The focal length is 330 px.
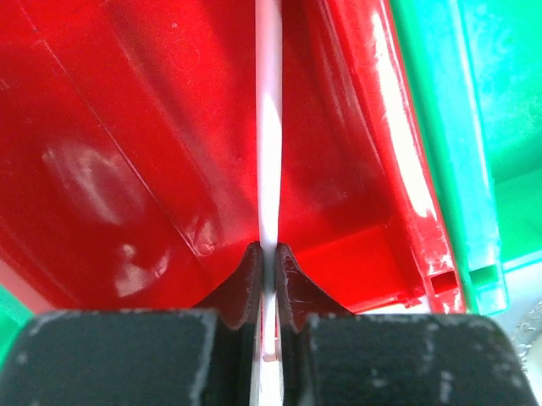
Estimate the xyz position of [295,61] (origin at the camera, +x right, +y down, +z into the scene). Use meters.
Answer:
(0.009, -0.060, 0.136)

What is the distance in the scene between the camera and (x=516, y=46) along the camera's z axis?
5.21 inches

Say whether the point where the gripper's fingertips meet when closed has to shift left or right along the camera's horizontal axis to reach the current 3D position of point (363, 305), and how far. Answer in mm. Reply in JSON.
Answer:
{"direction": "right", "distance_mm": 45}

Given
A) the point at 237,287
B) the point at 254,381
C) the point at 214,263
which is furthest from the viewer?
the point at 214,263

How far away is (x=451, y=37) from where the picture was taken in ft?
0.208

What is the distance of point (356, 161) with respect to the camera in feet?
0.512

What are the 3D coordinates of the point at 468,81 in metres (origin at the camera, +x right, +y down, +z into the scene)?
(0.040, -0.025, 0.067)

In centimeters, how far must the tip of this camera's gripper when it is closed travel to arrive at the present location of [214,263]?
5.2

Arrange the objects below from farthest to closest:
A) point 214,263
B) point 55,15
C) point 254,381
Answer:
point 214,263, point 55,15, point 254,381

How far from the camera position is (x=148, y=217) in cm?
15.9

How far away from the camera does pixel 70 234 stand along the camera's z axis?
116 millimetres

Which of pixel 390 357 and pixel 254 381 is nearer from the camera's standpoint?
pixel 390 357

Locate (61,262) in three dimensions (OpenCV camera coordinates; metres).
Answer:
(-0.070, 0.019, 0.108)

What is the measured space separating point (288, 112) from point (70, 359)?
0.131 m

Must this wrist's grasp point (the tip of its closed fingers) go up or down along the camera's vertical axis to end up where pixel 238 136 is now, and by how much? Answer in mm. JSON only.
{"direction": "up", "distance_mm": 49}

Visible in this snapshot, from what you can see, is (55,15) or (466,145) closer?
(466,145)

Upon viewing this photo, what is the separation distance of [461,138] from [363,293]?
0.105 meters

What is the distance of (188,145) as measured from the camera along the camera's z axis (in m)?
0.155

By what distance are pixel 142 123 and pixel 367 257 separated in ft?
0.416

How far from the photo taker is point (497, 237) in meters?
0.085

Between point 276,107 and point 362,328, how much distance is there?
0.314 ft

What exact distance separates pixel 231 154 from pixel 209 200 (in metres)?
0.028

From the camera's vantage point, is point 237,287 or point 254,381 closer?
point 254,381

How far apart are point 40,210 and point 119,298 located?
0.042 metres

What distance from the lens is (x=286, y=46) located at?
0.439 ft

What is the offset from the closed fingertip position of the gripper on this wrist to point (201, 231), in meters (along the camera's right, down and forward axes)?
(-0.037, -0.004, 0.028)

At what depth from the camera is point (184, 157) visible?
158 millimetres
